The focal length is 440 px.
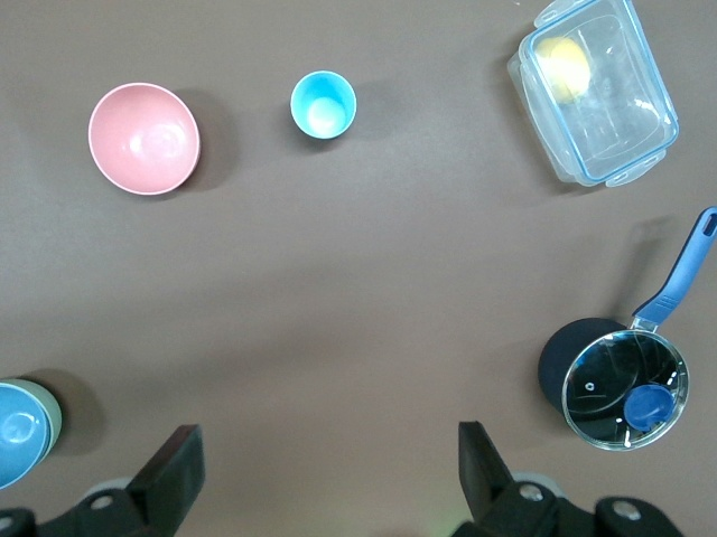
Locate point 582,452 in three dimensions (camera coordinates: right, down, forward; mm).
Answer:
(343, 284, 668)

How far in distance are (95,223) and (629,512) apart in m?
0.663

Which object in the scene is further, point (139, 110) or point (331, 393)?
point (331, 393)

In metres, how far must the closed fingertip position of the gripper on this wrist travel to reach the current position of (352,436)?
0.525

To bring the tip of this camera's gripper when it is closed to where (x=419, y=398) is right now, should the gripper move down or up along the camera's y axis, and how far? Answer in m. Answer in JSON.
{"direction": "down", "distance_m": 0.132}

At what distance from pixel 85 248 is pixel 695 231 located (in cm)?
79.6

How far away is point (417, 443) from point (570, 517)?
594 millimetres

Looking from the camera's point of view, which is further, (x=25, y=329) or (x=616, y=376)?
(x=25, y=329)

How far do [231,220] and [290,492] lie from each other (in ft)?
1.390

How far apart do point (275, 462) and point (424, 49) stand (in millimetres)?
626

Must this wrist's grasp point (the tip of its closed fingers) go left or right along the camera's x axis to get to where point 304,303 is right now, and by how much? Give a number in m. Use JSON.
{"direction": "left", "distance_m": 0.070}

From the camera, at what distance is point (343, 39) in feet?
1.834

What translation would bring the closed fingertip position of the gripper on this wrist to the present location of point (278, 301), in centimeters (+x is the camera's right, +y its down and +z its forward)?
(-10.7, -1.5, 45.2)

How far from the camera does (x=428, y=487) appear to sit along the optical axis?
0.670m

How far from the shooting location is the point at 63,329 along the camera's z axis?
615 millimetres

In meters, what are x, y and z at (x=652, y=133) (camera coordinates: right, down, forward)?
(0.364, -0.171, 0.536)

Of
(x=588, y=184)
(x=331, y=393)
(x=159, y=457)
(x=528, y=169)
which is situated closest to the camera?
(x=159, y=457)

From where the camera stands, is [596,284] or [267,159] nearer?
[267,159]

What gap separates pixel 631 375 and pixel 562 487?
0.759 ft

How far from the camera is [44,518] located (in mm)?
658

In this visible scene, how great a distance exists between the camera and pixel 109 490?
4.26 inches

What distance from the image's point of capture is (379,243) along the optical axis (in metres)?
0.605

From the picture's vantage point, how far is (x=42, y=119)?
56.6 centimetres

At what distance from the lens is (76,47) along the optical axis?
0.552 meters

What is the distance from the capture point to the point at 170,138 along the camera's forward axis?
1.846ft

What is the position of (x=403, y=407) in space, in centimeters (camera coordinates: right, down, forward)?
(6.4, 20.6, 64.7)

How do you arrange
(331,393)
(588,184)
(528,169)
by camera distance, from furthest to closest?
(331,393) → (528,169) → (588,184)
